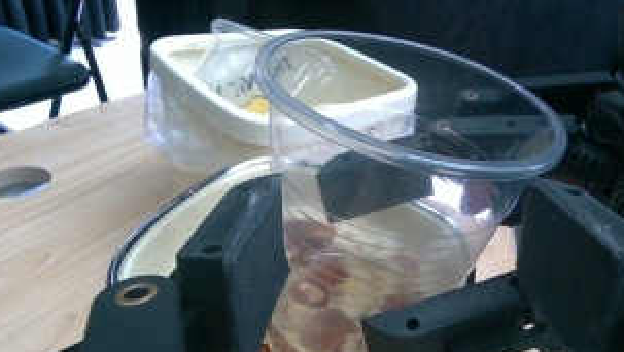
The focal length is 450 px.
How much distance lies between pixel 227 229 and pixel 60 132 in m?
0.492

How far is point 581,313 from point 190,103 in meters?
0.271

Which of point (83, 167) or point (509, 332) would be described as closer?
point (509, 332)

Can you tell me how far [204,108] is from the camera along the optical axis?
0.940 feet

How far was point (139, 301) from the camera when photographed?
69 millimetres

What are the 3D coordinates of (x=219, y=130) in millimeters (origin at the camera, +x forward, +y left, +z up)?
(283, 55, 27)

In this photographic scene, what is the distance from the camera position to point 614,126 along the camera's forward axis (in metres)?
0.139

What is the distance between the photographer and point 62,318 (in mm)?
310

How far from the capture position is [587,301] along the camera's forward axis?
0.070 m

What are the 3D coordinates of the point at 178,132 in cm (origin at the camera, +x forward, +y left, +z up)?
(31.5, 8.9, 2.9)

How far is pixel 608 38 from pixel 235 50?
94.1cm

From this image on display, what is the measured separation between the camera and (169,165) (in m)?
0.473

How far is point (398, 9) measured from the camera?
1.206 m

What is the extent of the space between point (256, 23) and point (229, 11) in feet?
0.298

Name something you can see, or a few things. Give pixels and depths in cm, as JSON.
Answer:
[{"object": "bowl", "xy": [147, 243], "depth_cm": 19.8}]

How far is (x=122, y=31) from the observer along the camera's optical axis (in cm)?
235.6

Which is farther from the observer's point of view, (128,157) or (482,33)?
(482,33)

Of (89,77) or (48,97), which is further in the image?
(89,77)
